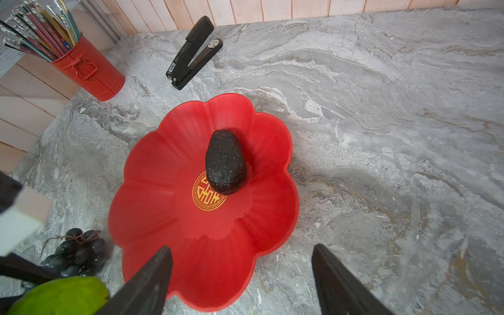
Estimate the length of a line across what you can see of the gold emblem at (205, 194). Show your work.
Real size ≈ 5.5 cm
Edges: (195, 181), (217, 208)
Size in the image = √((217 − 195)² + (208 − 181)²) = 35 px
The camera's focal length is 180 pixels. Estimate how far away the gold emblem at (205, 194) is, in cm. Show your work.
Depth = focal length × real size / size in the image = 180 × 5.5 / 35 = 28.3 cm
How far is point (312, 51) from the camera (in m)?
0.324
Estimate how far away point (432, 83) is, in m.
0.236
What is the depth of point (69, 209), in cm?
33.6
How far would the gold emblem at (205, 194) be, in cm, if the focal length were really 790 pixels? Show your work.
Depth = focal length × real size / size in the image = 790 × 5.5 / 35 = 124.1 cm
